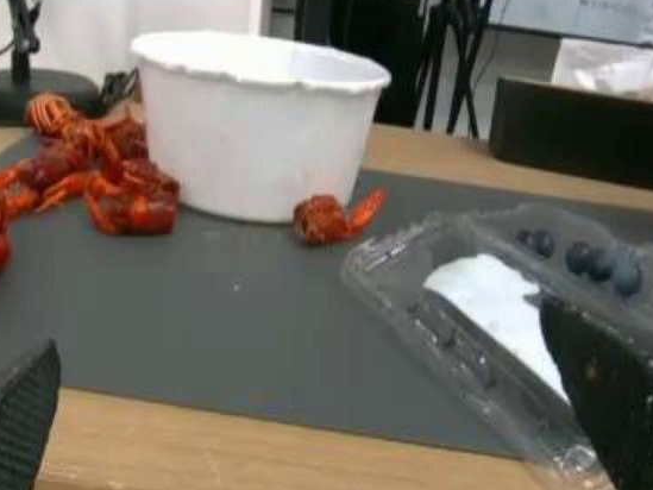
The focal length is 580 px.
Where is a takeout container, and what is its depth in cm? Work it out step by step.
Location: (258, 123)
Edges: (146, 114), (364, 143)
Span in pixels = √((364 - 146)² + (143 - 114)²) = 220 px
Actual span ≈ 17.7 cm
Distance from the camera = focal length · actual span / span in pixels = 580 · 17.7 / 220 = 46.7 cm
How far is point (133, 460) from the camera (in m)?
0.247
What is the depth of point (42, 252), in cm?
39.0
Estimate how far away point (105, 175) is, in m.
0.480
